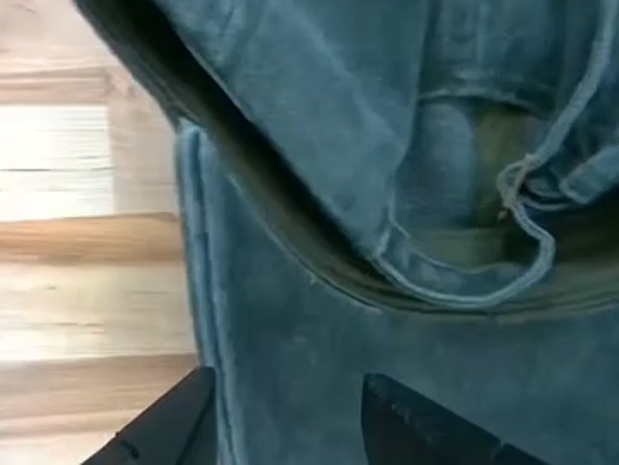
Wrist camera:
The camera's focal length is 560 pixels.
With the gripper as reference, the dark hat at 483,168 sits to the right.
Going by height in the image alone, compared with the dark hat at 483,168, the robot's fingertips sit lower.
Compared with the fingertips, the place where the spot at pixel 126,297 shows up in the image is higher.
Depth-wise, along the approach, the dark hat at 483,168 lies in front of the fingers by 2 inches.
